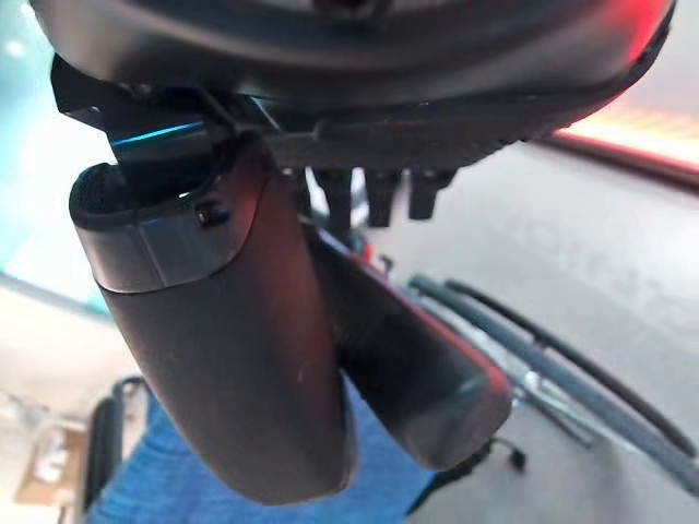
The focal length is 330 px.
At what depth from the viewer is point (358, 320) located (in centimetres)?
8.4

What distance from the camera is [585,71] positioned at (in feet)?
0.16

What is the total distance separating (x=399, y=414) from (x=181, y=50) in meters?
0.07

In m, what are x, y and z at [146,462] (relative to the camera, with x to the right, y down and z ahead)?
(-0.108, 0.102, 0.177)

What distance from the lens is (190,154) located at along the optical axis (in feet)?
0.17

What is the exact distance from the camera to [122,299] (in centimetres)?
5.2

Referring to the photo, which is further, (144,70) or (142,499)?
(142,499)

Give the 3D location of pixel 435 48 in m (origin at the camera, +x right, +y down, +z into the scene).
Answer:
(0.011, -0.029, 0.043)

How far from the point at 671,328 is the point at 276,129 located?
832 millimetres

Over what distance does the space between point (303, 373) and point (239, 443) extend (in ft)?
0.06

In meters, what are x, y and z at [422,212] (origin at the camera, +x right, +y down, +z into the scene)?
(0.030, -0.025, 0.133)

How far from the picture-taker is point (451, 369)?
0.07 meters

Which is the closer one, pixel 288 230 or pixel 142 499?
pixel 288 230

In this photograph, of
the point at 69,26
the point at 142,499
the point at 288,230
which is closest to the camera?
the point at 69,26

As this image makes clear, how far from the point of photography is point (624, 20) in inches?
1.69

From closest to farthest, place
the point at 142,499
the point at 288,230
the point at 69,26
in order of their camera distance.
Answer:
the point at 69,26
the point at 288,230
the point at 142,499

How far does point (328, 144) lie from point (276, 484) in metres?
0.07

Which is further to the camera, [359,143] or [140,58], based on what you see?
[359,143]

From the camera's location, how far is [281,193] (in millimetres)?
60

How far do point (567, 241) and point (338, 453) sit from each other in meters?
0.93

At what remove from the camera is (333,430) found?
0.07 metres

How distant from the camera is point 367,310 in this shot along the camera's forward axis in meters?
0.09

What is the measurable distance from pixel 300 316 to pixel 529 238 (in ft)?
3.19
